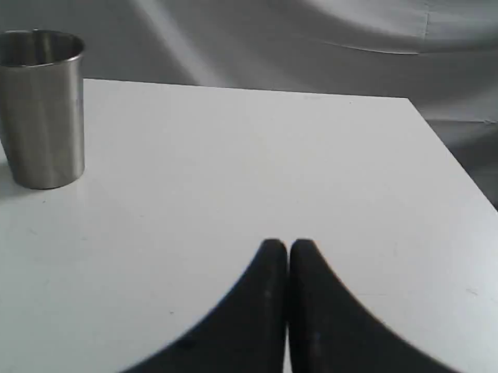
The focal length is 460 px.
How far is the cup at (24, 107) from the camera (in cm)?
41.0
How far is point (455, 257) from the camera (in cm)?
42.7
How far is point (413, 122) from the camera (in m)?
0.674
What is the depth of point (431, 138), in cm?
63.4
